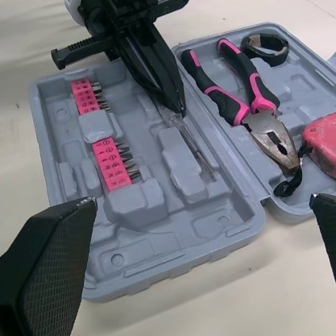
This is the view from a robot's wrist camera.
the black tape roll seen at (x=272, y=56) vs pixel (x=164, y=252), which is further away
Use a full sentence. Between the black tape roll seen at (x=272, y=56) and pixel (x=164, y=252), the object deeper in the scene is the black tape roll seen at (x=272, y=56).
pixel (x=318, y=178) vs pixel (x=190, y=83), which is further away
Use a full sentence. Between pixel (x=318, y=178) and pixel (x=190, y=83), the object deeper in the scene is pixel (x=190, y=83).
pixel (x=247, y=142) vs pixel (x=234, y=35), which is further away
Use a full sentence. Between pixel (x=247, y=142) and pixel (x=234, y=35), the object deeper in the scene is pixel (x=234, y=35).
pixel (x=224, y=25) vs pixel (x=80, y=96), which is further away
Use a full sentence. Between pixel (x=224, y=25) and pixel (x=80, y=96), the object deeper in the scene is pixel (x=224, y=25).
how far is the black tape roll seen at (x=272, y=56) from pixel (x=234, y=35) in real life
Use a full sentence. The segment joining pixel (x=234, y=35) and the black tape roll seen at (x=272, y=56) has a length of 1.9 in.
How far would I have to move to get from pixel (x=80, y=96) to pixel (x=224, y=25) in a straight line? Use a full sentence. Taking depth into account, pixel (x=80, y=96) and pixel (x=224, y=25) are 8.0 in apart.
